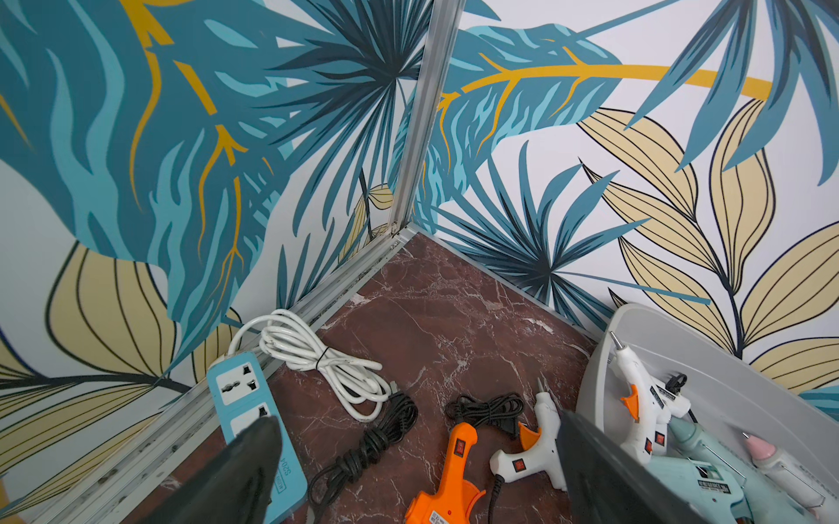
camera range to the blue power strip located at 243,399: 0.307 m
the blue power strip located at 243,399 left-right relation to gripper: Left
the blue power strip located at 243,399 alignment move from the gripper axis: 0.183 m left and 0.172 m down
